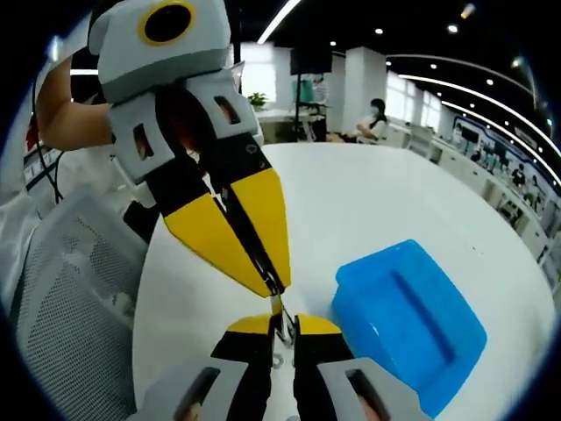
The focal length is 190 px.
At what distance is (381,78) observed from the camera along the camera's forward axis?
258.7 centimetres

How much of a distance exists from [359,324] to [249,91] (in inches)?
171.07

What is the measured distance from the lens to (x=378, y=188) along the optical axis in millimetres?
402

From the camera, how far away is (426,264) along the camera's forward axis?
0.163 m

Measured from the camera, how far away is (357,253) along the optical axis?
0.242m

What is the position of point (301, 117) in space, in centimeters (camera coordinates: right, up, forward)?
(19.9, 117.0, 178.7)

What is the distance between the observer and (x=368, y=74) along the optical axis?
8.237 ft

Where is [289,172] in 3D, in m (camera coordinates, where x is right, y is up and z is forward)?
(0.017, 0.129, 0.451)

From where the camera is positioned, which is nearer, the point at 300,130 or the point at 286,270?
the point at 286,270

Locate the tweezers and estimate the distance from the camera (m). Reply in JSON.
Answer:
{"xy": [278, 309], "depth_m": 0.091}

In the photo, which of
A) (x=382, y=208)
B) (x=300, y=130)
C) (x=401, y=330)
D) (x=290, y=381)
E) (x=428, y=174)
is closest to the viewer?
(x=290, y=381)

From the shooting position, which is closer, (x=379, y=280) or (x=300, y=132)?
(x=379, y=280)

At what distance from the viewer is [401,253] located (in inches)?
7.33

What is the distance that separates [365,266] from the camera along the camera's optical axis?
169mm

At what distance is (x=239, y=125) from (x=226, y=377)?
0.102m

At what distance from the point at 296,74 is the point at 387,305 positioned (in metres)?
1.953

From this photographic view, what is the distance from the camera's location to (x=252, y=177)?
0.239ft

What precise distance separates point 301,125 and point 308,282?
219.4cm
